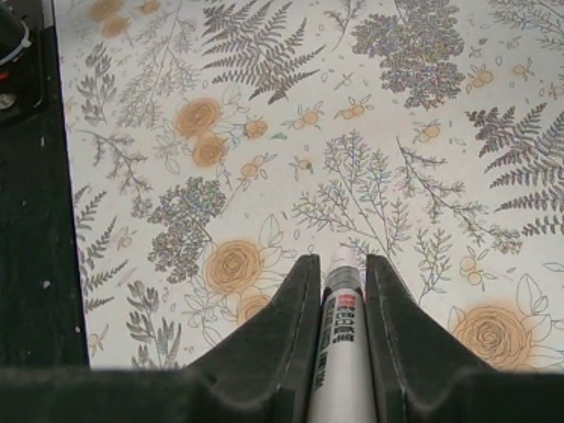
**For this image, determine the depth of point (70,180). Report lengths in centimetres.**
50.4 centimetres.

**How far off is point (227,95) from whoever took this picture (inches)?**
19.4 inches.

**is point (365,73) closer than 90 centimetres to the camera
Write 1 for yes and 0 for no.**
1

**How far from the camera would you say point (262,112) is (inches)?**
18.5 inches.

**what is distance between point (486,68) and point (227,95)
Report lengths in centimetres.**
20.7 centimetres.

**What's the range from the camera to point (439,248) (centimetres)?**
35.8 centimetres.

